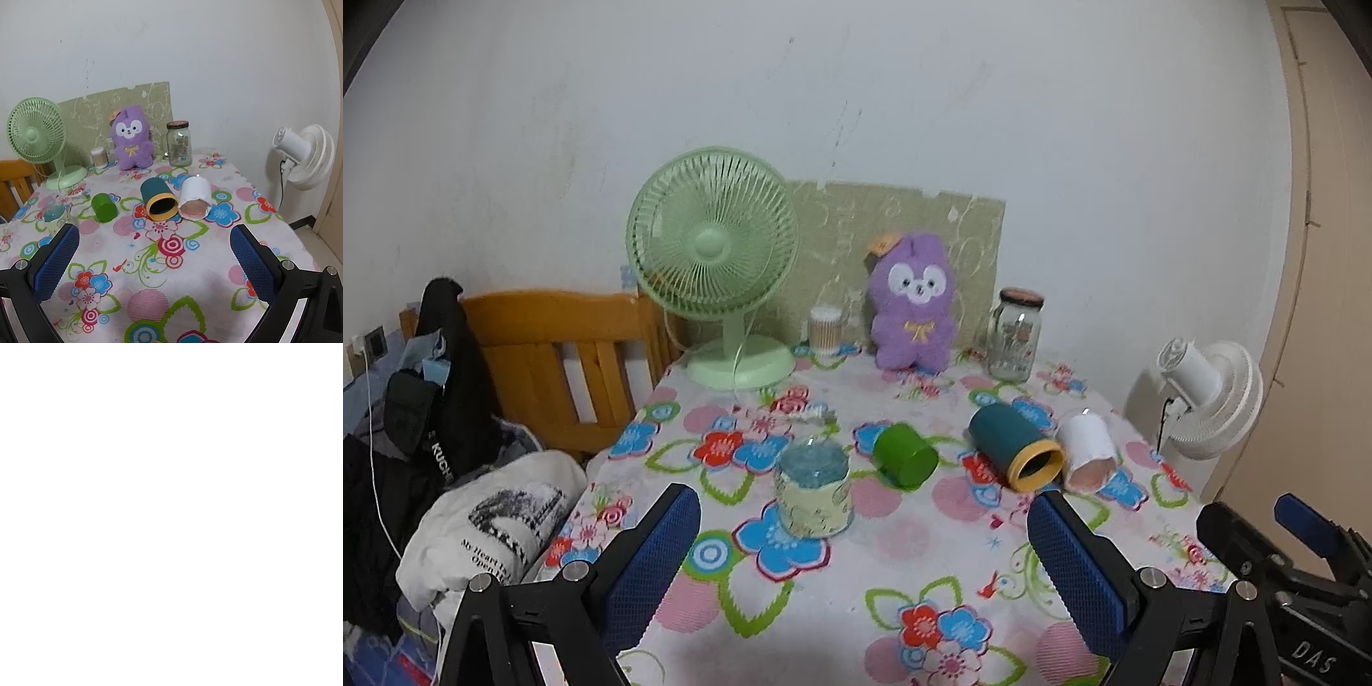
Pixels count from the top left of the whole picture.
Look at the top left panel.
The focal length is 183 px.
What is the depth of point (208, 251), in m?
0.27
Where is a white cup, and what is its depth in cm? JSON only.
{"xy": [195, 197], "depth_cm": 32.4}
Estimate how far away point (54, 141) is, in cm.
48.5
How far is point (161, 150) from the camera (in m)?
0.71
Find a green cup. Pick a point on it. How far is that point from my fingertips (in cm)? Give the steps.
Where the fingertips would meet: at (155, 223), depth ≈ 12.9 cm
Green cup: at (104, 207), depth ≈ 37.3 cm
Ahead = object depth - fingertip depth = 37.3 - 12.9 = 24.4 cm
Right of the fingertips ≈ -10.7 cm
Down from the fingertips ≈ 3.6 cm
Distance = sqrt(ahead^2 + right^2 + down^2) = sqrt(24.4^2 + (-10.7)^2 + 3.6^2) = 26.9 cm
